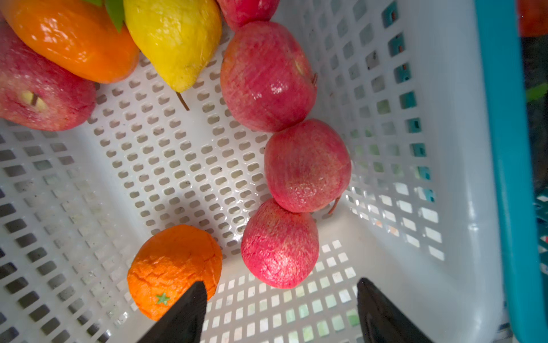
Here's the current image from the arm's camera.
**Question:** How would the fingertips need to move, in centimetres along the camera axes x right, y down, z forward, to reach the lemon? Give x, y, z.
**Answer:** [-5.6, -12.8, 1.2]

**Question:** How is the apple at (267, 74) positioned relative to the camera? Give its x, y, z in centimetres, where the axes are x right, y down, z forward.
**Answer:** [-0.6, -5.2, 10.2]

